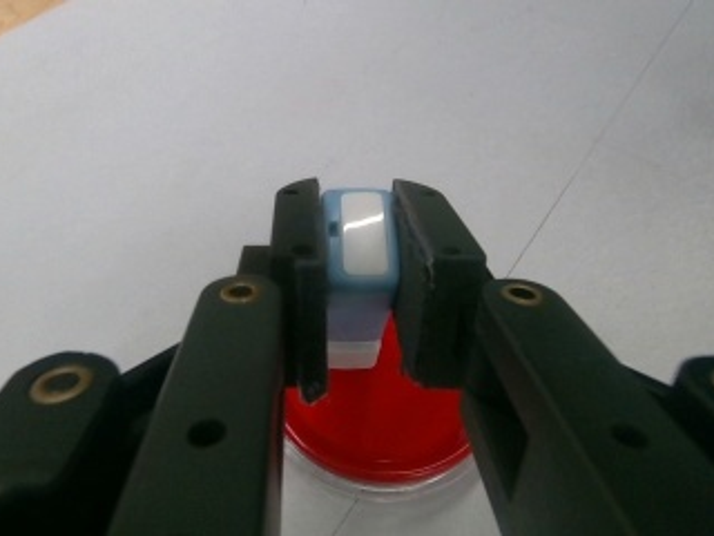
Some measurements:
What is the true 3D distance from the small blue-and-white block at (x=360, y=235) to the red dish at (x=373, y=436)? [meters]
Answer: Roughly 0.06 m in a straight line.
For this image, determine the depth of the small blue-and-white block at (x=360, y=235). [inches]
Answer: I'd estimate 4 in.
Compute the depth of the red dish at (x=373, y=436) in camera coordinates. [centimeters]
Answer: It's about 14 cm away.
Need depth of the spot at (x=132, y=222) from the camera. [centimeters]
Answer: About 19 cm from the camera.
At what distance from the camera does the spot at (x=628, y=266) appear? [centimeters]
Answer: 19 cm from the camera.
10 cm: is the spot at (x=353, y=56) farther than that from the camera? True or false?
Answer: True
